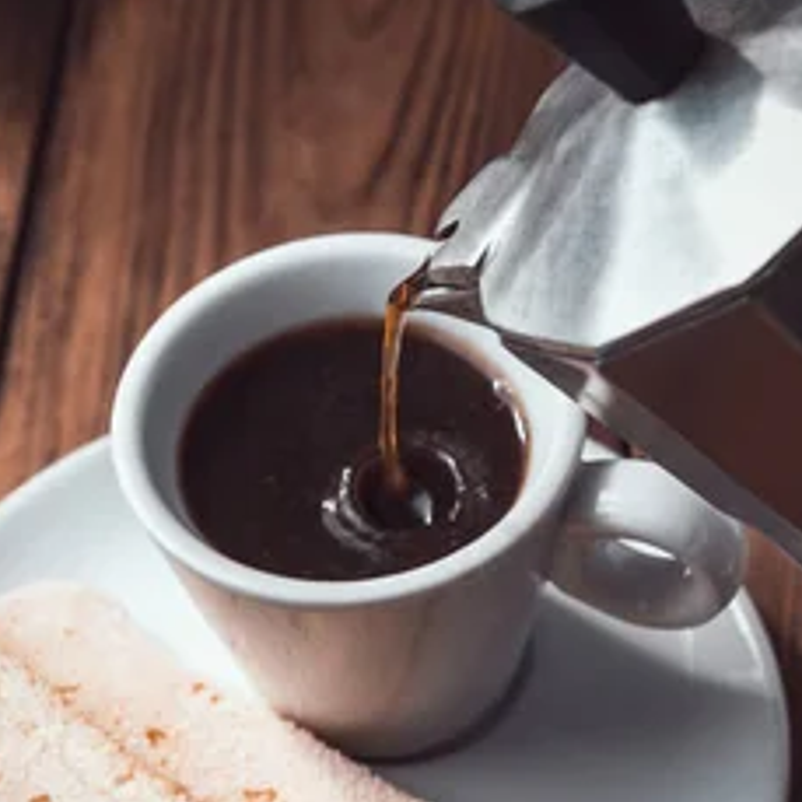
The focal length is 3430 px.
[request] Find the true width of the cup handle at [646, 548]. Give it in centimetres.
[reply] Approximately 2.6 centimetres.
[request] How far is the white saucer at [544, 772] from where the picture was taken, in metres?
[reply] Approximately 0.488 metres.
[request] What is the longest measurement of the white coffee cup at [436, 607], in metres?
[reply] Approximately 0.084 metres.
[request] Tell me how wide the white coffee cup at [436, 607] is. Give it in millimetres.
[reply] Approximately 58 millimetres.
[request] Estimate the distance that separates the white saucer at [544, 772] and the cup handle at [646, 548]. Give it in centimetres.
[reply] Approximately 3.9 centimetres.
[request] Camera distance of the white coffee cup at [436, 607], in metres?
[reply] Approximately 0.454 metres.
